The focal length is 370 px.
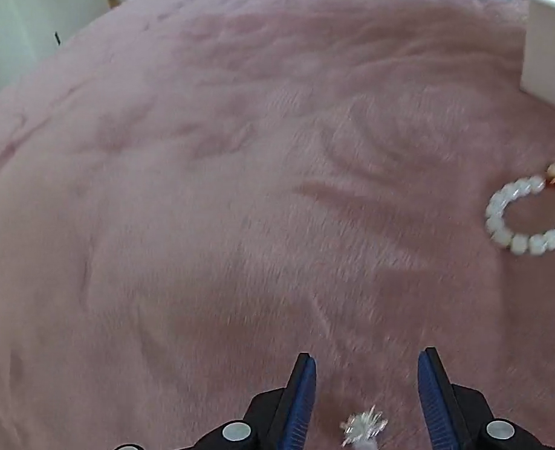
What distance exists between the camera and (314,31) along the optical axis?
1.344ft

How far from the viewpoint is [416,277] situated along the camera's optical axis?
0.17 metres

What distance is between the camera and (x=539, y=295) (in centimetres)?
14.9

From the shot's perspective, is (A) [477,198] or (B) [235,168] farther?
(B) [235,168]

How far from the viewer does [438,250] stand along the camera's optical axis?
17.9cm

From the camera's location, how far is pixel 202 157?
271 millimetres

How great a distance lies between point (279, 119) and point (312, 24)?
0.729ft

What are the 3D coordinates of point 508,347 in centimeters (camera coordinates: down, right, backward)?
(5.5, 10.4, -13.8)

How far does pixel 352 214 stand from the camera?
0.21 m

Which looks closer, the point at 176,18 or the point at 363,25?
the point at 363,25

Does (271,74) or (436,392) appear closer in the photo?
(436,392)

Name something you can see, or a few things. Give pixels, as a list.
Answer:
- white bead bracelet [535,212]

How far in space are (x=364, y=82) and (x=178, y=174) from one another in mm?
175

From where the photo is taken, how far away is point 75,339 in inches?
7.37

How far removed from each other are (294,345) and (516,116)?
0.24 meters

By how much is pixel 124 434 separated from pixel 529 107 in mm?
358

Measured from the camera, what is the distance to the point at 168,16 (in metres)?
0.52

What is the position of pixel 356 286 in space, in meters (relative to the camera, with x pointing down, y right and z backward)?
(0.030, 0.038, -0.176)
